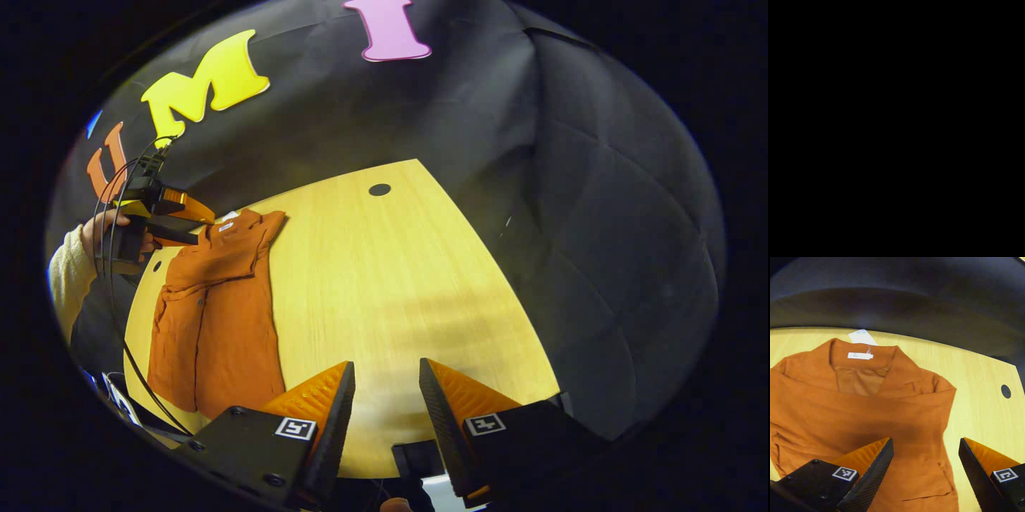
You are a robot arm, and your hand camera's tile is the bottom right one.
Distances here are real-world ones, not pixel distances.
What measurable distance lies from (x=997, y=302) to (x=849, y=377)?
30.5 centimetres

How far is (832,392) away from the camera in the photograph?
0.755ft

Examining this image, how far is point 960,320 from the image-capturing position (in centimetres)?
21.9

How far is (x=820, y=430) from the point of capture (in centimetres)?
19.4

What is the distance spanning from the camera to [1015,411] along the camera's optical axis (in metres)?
0.284

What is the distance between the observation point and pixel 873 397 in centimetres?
23.8

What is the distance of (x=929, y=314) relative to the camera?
0.219 m

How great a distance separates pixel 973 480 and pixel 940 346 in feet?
1.138

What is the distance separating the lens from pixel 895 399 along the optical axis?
0.243 metres

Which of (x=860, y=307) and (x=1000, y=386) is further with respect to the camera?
(x=1000, y=386)

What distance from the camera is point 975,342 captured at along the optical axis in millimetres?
290

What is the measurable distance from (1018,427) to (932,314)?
1.336ft

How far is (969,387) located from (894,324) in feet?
0.793

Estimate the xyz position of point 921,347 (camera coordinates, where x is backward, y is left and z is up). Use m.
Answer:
(-0.332, -0.059, 0.107)

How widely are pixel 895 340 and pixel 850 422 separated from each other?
231mm

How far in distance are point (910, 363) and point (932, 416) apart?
5.16 inches

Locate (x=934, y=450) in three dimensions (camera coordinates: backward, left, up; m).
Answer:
(-0.210, -0.059, -0.133)

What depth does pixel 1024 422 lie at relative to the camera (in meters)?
0.271

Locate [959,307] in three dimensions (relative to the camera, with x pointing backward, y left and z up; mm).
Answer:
(-180, -95, 151)

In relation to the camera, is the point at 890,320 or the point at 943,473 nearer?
the point at 943,473

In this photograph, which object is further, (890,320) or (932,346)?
(932,346)
